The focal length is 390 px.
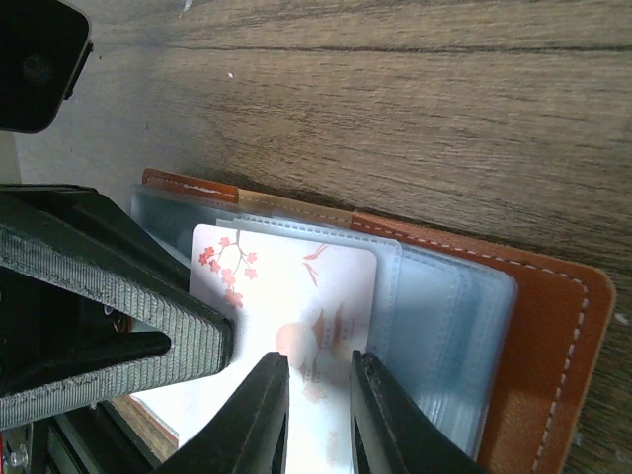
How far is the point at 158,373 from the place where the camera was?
10.5 cm

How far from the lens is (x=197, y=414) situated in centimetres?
11.9

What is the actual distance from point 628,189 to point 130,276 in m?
0.112

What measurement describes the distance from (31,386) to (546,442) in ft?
0.414

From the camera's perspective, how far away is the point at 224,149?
0.457 feet

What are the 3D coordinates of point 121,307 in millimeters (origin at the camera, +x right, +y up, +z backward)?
(-51, -19, -101)

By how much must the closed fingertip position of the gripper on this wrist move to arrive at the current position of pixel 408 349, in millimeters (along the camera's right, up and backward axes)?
(20, 9, 7)

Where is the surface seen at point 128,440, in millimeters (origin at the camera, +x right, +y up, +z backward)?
(-98, -108, -201)

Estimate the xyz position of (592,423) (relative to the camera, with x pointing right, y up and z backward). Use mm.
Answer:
(54, -36, -74)

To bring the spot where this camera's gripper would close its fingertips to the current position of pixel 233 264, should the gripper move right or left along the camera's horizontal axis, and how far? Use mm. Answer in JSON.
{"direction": "left", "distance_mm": 24}

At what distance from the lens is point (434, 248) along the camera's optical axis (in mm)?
89

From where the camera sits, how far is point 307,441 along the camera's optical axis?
10.4 cm

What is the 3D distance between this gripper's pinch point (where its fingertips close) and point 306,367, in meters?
0.009

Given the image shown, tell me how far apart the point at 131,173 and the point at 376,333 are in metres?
0.145

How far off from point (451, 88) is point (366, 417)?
0.074 m

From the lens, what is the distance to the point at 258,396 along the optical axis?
6.9 cm

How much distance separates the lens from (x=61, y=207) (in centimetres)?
12.5

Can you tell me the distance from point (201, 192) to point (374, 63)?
0.236ft

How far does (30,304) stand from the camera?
0.358 ft

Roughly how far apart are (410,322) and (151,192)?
0.109m

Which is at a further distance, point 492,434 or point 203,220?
point 203,220

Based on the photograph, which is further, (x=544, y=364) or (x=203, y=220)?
(x=203, y=220)

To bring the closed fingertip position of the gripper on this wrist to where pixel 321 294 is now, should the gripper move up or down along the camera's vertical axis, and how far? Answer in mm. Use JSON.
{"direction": "up", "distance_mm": 20}

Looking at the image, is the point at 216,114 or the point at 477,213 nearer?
the point at 477,213

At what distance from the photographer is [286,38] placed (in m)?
0.119
